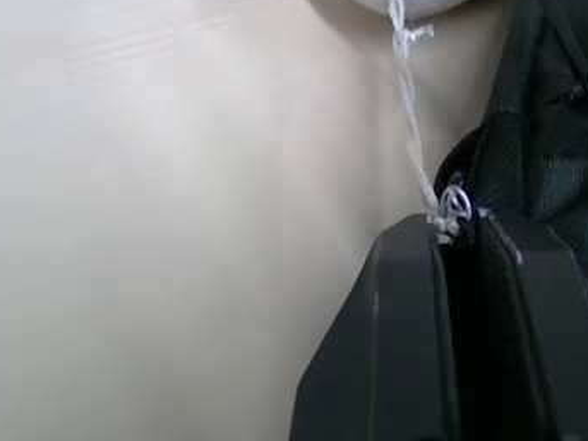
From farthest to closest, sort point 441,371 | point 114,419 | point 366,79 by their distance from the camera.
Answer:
point 366,79, point 114,419, point 441,371

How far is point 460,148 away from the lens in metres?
0.117

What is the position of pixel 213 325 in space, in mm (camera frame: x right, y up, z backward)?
(-13, -17, -113)

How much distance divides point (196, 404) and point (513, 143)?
0.064 m

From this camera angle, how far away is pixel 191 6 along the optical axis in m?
0.166

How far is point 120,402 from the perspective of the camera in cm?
10.6

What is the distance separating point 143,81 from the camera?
0.492 ft

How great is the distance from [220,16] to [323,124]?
0.148ft

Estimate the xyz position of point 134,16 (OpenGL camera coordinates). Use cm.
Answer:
(-3.7, 4.8, -16.4)

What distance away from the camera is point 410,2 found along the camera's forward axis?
0.137 metres

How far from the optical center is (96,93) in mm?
148

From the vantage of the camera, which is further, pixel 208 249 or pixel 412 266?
pixel 208 249

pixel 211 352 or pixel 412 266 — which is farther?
pixel 211 352

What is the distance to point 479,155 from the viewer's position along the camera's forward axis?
11.0 centimetres

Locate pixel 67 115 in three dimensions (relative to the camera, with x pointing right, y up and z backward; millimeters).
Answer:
(-46, 22, -144)

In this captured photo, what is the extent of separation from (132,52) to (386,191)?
7.0 centimetres

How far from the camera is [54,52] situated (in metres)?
0.156

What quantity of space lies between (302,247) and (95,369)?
3.8 centimetres

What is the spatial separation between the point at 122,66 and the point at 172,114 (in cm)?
2.0

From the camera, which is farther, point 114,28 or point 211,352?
point 114,28

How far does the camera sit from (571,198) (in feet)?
0.343

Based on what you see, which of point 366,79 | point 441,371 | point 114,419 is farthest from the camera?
point 366,79
